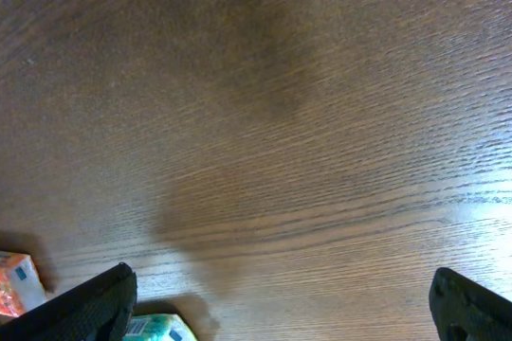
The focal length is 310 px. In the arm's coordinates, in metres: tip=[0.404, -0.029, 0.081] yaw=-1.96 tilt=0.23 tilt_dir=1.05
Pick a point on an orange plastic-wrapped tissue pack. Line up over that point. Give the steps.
Orange plastic-wrapped tissue pack: at (13, 294)
Spot straight below the gripper: (317, 172)
Offset right in the image ≈ -0.250 m
Offset up in the image ≈ -0.129 m
Image right, in the arm's axes = (cos(yaw), sin(yaw)) = (cos(-1.96), sin(-1.96)) = (-0.379, -0.925)
Image up, in the arm's axes = (-sin(yaw), cos(yaw)) = (0.925, -0.379)
Move = offset right · image right + offset up · image up = -0.250 · (-0.379, -0.925) + (-0.129) · (0.925, -0.379) = (-0.025, 0.280) m
Goal = tip + move = (0.404, -0.029) + (-0.025, 0.280) = (0.379, 0.251) m
Length of the move = √((-0.025)² + 0.280²) = 0.281 m
Lined up to begin with (within 0.02 m)? 0.281 ≥ 0.02, so no
